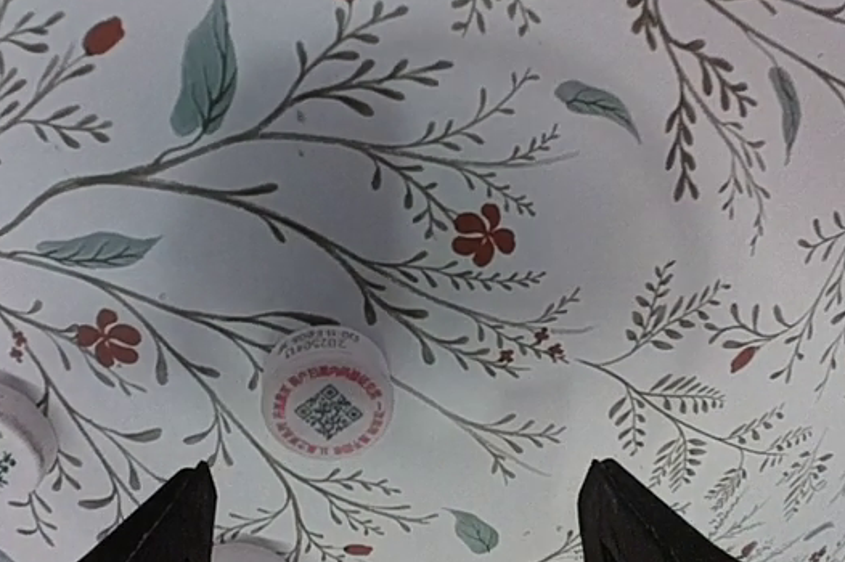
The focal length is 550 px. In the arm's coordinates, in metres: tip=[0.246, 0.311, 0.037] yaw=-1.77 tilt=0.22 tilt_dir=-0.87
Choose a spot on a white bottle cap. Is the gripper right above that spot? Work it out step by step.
White bottle cap: pixel (328, 389)
Going straight down, the gripper lands at: (382, 430)
Gap right in the picture ≈ -0.011 m
Gap up in the picture ≈ 0.012 m
Picture right, in the arm's axes = (cos(yaw), sin(yaw)) = (cos(-1.77), sin(-1.77)) = (-0.198, -0.980)
Picture up, in the arm's axes = (-sin(yaw), cos(yaw)) = (0.980, -0.198)
Move = gap right × picture right + gap up × picture up = -0.011 × (-0.198, -0.980) + 0.012 × (0.980, -0.198) = (0.014, 0.008) m
Target = tip + move = (0.246, 0.311) + (0.014, 0.008) = (0.260, 0.319) m
Length of the move = √(0.014² + 0.008²) = 0.016 m
Lined up (within 0.02 m)? 0.016 < 0.02, so yes
